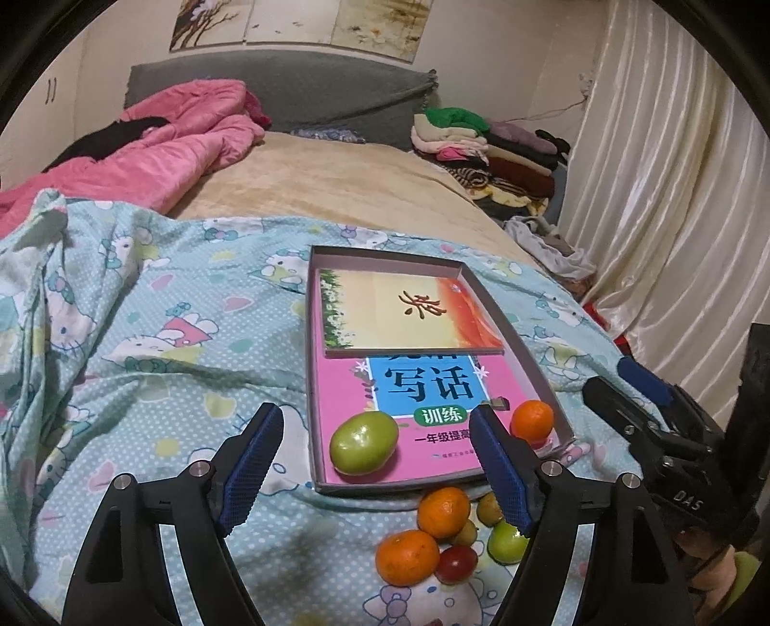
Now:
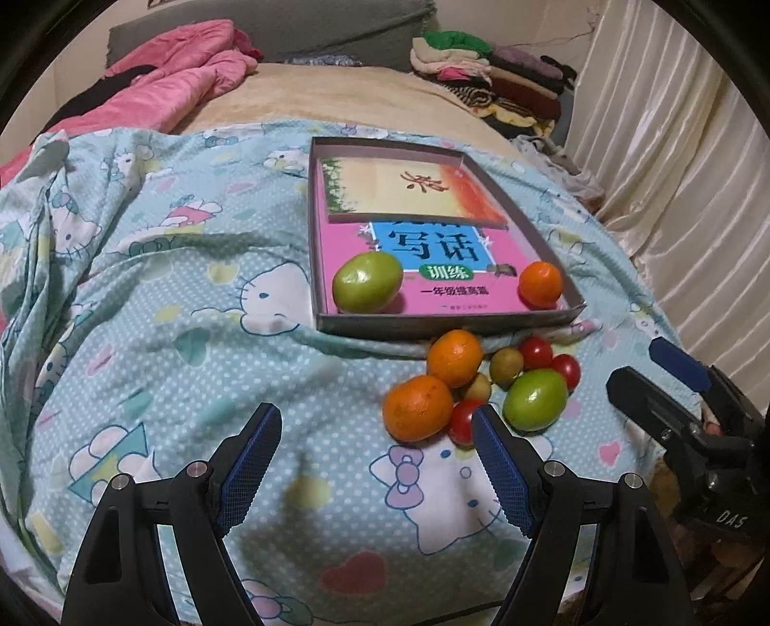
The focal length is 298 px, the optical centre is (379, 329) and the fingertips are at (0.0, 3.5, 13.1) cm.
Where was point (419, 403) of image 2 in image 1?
[409, 561]
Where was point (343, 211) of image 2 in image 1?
[340, 347]
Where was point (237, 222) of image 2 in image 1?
[234, 355]
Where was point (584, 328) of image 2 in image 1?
[572, 457]
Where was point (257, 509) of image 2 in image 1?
out of view
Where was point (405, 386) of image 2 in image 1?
[397, 542]
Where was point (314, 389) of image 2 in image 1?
[313, 546]
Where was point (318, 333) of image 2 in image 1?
[317, 495]
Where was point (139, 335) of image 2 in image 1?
[139, 465]
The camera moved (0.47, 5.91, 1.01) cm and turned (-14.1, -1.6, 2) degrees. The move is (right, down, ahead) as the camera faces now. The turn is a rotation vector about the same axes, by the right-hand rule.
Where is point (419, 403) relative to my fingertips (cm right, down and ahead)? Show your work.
In image 1: (409, 561)
Lens distortion: too large to triangulate
Estimated depth: about 15.3 cm
Right of the camera: about 2.2 cm
Down from the camera: about 3.9 cm
From the fingertips = (right, down, depth) - fingertips = (2.2, 3.9, 15.3) - (0.0, 3.5, 13.1) = (2.2, 0.4, 2.2) cm
Between the fingers? no
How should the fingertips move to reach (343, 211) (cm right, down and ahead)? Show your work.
In image 1: (340, 347)
Lens distortion: too large to triangulate
Estimated depth: about 25.8 cm
Right of the camera: about -3.3 cm
Down from the camera: about -10.9 cm
From the fingertips = (right, down, depth) - fingertips = (-3.3, -10.9, 25.8) - (0.0, 3.5, 13.1) = (-3.3, -14.4, 12.7) cm
Between the fingers? no
